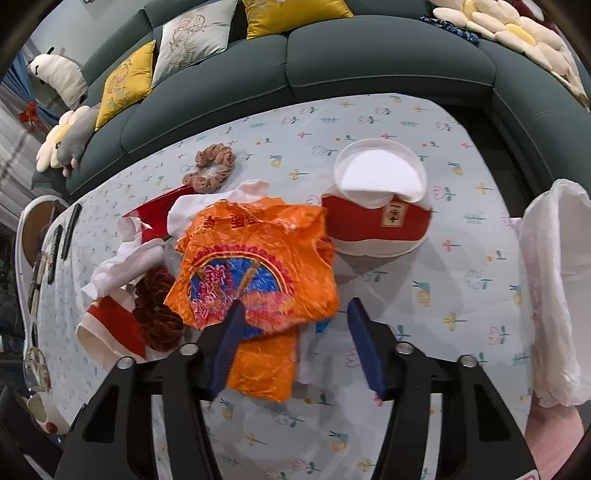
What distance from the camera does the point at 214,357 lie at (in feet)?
0.240

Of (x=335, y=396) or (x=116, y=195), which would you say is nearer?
(x=335, y=396)

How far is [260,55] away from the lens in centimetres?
52.3

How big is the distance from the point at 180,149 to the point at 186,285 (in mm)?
281

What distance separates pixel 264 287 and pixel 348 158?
0.085 metres

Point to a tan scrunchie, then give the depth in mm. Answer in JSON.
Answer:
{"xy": [212, 167], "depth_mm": 268}

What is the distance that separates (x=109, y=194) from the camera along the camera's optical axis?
0.339 m

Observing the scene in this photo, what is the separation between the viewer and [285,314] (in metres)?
0.115

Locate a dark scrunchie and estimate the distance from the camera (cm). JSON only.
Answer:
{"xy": [159, 314], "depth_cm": 17.8}

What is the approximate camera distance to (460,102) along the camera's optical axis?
511mm

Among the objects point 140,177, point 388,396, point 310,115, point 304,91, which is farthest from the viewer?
point 304,91

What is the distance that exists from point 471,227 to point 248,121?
30.4cm

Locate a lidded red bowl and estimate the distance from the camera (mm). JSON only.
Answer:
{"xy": [376, 225], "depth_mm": 147}

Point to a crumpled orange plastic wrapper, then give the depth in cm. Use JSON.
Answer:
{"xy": [255, 265], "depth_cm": 13.3}

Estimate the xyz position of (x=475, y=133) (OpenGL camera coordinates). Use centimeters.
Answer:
(76.9, 49.2, -66.4)

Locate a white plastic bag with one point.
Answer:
(553, 288)

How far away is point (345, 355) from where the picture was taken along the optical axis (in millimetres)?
153

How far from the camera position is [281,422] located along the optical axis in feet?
0.466

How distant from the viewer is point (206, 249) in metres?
0.138

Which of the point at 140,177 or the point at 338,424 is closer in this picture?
the point at 338,424

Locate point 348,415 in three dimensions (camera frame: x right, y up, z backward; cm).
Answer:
(3.8, -12.5, -13.4)

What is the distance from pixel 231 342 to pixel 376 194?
0.097 m
